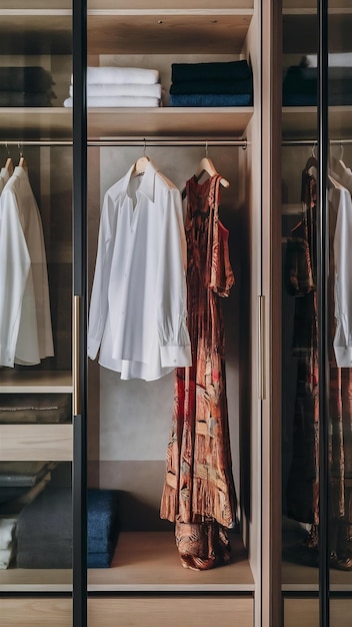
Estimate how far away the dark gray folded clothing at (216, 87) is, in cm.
241.0
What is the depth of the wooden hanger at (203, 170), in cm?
258.7
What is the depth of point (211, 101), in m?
2.408
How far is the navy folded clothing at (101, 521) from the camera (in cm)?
247.7
